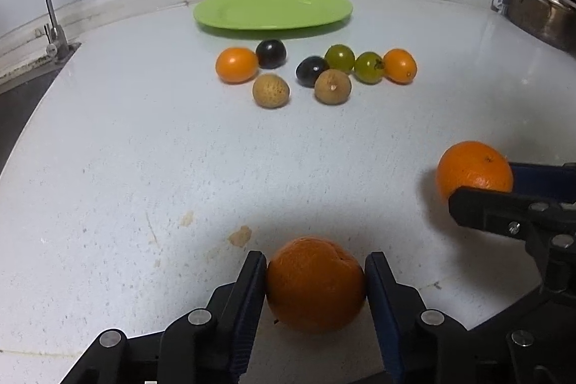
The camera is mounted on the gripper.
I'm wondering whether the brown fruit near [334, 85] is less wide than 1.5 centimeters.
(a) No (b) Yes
(a) No

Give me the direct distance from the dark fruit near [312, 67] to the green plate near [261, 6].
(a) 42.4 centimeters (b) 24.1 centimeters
(b) 24.1 centimeters

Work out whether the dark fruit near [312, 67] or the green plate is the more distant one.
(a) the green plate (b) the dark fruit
(a) the green plate

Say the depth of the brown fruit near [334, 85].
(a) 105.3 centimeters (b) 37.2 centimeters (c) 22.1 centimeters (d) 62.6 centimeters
(c) 22.1 centimeters

